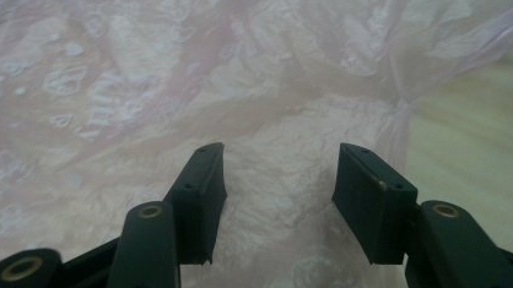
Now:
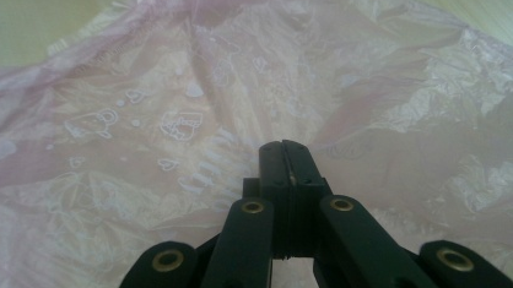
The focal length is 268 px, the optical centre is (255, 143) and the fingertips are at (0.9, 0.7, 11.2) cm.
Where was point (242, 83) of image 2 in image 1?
[119, 27]
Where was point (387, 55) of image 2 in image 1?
out of view
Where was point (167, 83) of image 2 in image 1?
[44, 50]
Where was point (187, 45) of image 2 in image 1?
[56, 11]
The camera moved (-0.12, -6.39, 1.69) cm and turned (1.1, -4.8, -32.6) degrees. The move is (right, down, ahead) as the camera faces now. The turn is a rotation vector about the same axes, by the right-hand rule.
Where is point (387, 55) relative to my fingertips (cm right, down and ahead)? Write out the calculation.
Match in image 1: out of view, so can't triangulate
Depth: about 16.1 cm
Right of the camera = (x - centre x) * depth / focal length = (387 - 255) * 16.1 / 268 = 7.9 cm
Down from the camera = (y - centre y) * depth / focal length = (55 - 143) * 16.1 / 268 = -5.3 cm
From the fingertips = (right, down, depth) - fingertips = (7.9, -5.3, 16.1) - (0.9, 0.7, 11.2) = (7.0, -6.0, 4.9) cm
Between the fingers? no
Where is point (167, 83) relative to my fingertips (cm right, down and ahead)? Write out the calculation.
Match in image 1: (44, 50)
Lens distortion: small
Corrected for the turn = (44, 50) rotated by (-1.1, 4.8, 32.6) degrees = (154, -27)
Shift in y = -27 - 83 = -110 px
Pixels from centre = -27 - 143 = -170 px
Depth = (focal length * move down - pixels from centre * move ahead) / shift = (268 * (-6.39) - (-170) * 1.69) / (-110) = (-1712.52 - (-287.3)) / (-110) = -1425.22 / (-110) = 13.0 cm
Right of the camera = (x - centre x) * depth / focal length = (167 - 255) * 13.0 / 268 = -4.3 cm
Down from the camera = (y - centre y) * depth / focal length = (83 - 143) * 13.0 / 268 = -2.9 cm
From the fingertips = (right, down, depth) - fingertips = (-4.3, -2.9, 13.0) - (0.9, 0.7, 11.2) = (-5.2, -3.6, 1.8) cm
Between the fingers? no
